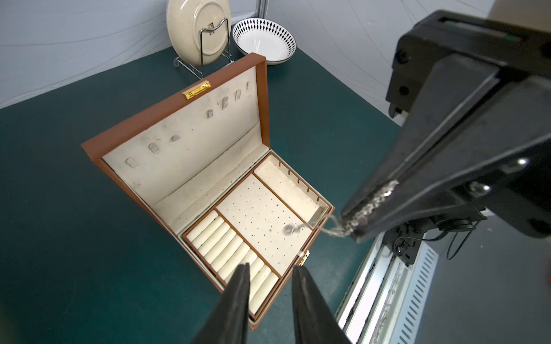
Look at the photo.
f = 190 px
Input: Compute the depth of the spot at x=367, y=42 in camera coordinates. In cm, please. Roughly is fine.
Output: 58 centimetres
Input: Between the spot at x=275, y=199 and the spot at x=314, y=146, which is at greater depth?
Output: the spot at x=314, y=146
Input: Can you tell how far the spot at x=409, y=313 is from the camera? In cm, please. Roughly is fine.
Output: 36 centimetres
